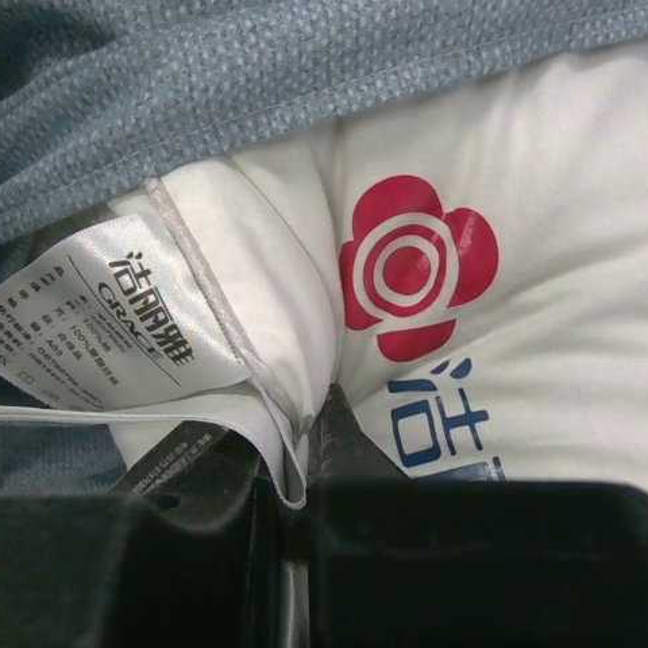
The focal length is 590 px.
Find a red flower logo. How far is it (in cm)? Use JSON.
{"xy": [419, 255], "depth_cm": 15.9}
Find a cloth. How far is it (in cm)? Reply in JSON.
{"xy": [546, 296], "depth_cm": 16.7}
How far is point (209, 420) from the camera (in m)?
0.106
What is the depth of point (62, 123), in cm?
12.4
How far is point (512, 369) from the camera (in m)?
0.167
